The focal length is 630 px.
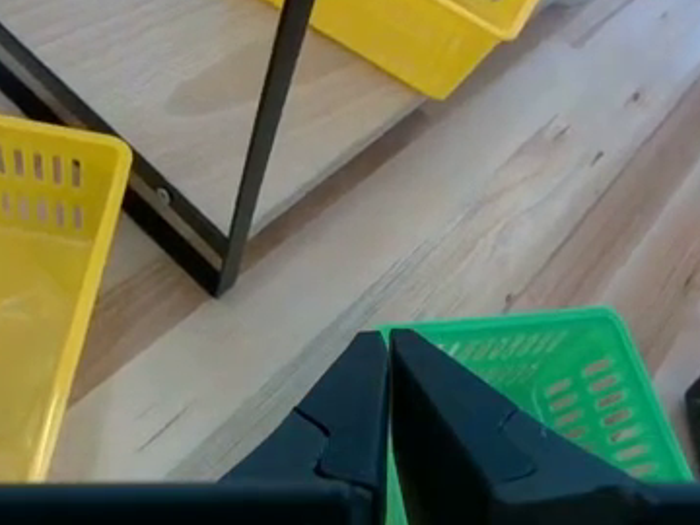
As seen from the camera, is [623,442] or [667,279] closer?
[623,442]

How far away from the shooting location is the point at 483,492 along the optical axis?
0.196 feet

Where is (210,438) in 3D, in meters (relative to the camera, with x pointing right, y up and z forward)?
(-0.055, -0.069, 0.247)

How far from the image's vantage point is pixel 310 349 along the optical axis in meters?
0.28

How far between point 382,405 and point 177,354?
0.649 ft

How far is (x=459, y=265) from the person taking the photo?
32.4cm

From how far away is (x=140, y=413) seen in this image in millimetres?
243

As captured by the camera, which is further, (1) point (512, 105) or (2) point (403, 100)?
(1) point (512, 105)

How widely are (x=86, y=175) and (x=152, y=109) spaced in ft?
0.14

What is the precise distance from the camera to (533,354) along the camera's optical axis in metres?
0.27

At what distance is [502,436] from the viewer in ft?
0.23

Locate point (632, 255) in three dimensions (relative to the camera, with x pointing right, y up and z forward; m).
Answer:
(0.161, 0.004, 0.363)

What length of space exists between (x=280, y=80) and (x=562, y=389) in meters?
0.19

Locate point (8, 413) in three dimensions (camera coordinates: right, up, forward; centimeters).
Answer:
(-12.5, -5.5, 22.7)

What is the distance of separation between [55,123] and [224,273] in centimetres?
10.7

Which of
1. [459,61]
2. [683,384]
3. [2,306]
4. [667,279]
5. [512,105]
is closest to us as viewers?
[2,306]

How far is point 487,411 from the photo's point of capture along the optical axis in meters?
0.07

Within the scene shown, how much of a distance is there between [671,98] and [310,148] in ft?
1.02

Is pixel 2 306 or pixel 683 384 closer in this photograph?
pixel 2 306

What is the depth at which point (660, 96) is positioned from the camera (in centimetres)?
45.0

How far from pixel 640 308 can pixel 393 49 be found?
191 millimetres

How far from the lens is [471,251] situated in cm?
33.1

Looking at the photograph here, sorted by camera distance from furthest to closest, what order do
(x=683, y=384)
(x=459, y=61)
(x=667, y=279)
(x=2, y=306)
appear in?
(x=667, y=279)
(x=683, y=384)
(x=459, y=61)
(x=2, y=306)
